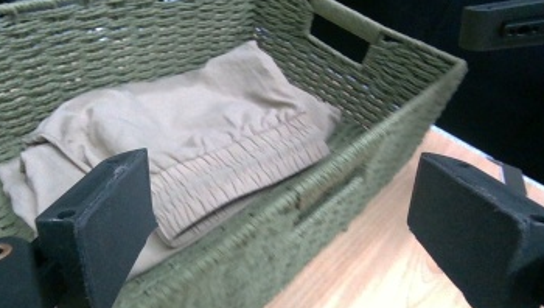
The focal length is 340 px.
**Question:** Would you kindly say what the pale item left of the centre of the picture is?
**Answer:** It is a beige piece of fabric with a gathered, elastic-looking band.

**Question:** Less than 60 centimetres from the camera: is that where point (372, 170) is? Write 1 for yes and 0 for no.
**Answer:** 1

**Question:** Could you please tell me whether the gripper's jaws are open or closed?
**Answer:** They are open.

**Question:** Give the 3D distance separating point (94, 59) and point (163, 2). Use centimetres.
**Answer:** 9 centimetres

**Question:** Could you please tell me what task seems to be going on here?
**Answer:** The robot seems to be putting a piece of clothing into a woven basket or taking it out.

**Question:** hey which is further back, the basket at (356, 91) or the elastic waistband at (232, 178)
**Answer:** the basket

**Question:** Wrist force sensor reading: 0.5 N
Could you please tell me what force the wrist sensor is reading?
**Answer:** The wrist force sensor is reading 0.5 N.

